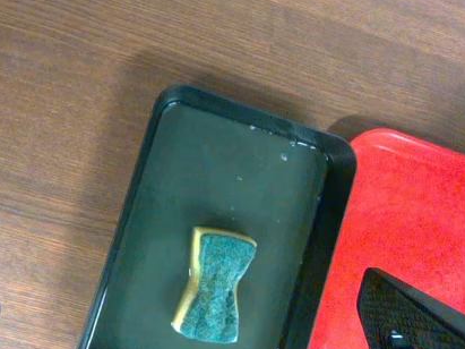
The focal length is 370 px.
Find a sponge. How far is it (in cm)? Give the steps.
Pixel: (223, 249)
Edges: (202, 340), (227, 231)
Span in pixels = √((227 - 202)² + (340 - 231)²) = 112 px
True span ≈ 9.3 cm
Distance from the camera = focal length × true span / span in pixels = 370 × 9.3 / 112 = 30.7 cm
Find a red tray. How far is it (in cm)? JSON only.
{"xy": [442, 206], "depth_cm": 37.6}
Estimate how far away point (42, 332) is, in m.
0.324
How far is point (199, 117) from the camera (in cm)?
34.9
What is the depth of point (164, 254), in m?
0.338
